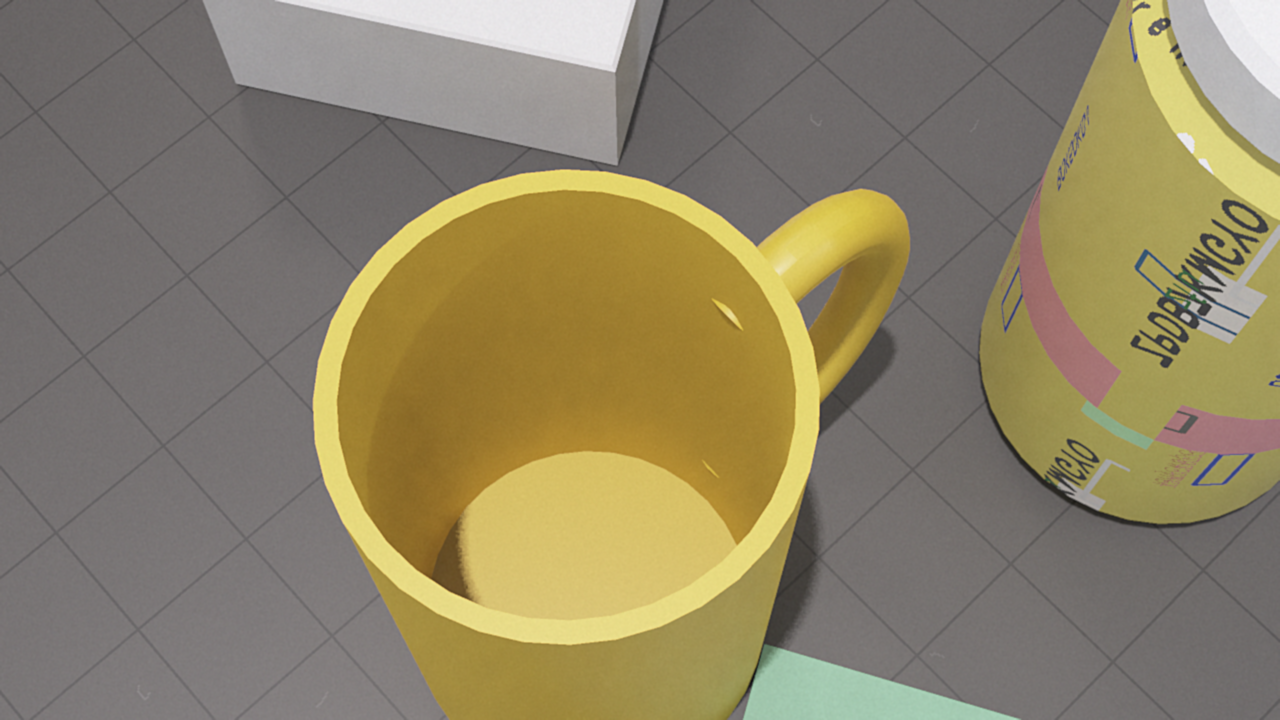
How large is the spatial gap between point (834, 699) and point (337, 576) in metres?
0.095

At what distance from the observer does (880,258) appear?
0.284 meters

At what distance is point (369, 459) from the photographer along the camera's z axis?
0.869ft

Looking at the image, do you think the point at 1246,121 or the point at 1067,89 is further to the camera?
the point at 1067,89

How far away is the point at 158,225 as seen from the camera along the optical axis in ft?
1.219

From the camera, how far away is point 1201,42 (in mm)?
228

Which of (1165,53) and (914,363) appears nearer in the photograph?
(1165,53)

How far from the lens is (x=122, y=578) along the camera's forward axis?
1.129 feet

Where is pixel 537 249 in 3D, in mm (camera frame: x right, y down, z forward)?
(-15, -16, 264)

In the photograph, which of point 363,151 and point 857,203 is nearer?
point 857,203

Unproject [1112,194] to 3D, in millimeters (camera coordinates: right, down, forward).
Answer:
(68, -24, 263)

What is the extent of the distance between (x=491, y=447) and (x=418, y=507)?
0.074 feet

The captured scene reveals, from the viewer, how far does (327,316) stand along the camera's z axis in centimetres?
36.4

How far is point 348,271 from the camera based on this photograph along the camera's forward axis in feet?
1.207

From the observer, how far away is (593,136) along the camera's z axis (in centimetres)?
36.7

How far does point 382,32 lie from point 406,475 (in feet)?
0.318

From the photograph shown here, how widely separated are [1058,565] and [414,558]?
12.1 cm
